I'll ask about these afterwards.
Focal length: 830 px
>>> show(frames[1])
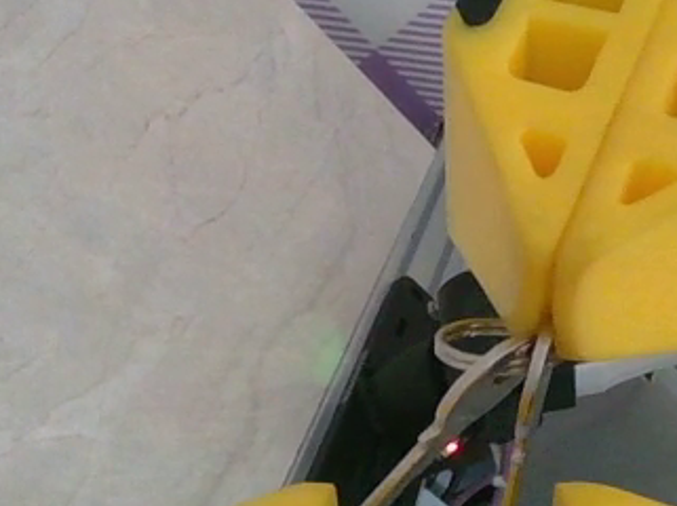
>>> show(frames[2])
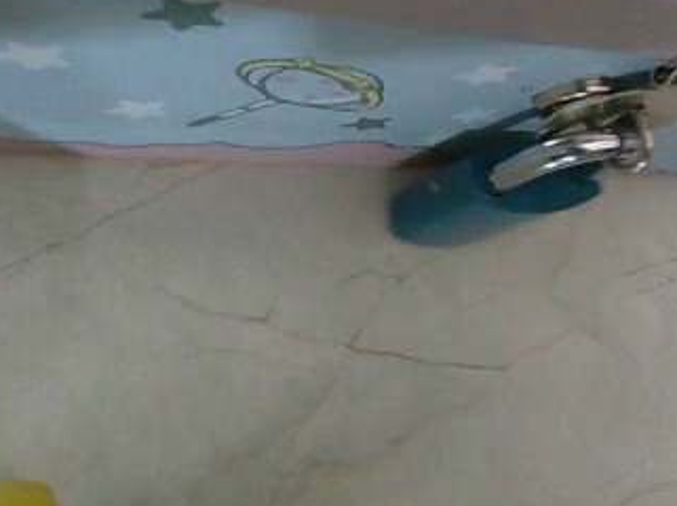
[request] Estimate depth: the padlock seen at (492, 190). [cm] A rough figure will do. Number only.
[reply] 11
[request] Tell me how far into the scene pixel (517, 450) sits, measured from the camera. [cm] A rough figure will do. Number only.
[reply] 14
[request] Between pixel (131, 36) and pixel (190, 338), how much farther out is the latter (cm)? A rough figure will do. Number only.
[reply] 4
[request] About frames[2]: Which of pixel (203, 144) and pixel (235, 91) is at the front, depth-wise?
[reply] pixel (235, 91)
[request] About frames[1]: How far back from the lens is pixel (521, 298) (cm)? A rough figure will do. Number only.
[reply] 9
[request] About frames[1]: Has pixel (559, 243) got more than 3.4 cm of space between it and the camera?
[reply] Yes.
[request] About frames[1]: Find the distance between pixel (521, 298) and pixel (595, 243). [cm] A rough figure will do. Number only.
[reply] 1
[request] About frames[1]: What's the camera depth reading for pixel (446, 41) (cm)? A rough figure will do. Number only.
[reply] 10
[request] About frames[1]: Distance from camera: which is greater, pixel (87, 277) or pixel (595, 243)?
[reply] pixel (87, 277)
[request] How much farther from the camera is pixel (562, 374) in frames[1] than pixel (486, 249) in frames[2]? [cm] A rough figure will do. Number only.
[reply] 27
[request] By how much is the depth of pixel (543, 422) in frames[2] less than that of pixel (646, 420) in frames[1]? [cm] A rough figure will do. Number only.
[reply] 59
